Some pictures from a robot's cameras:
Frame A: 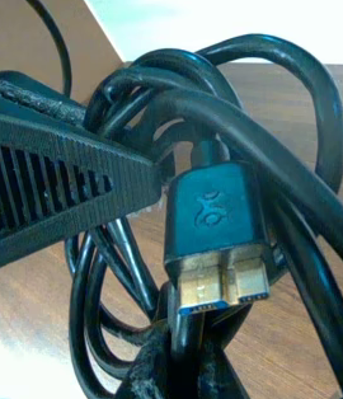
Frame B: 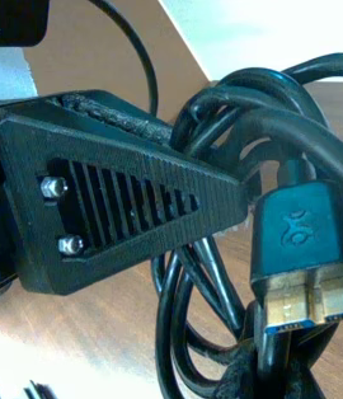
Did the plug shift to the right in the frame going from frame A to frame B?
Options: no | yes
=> yes
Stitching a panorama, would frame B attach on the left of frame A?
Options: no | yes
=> yes
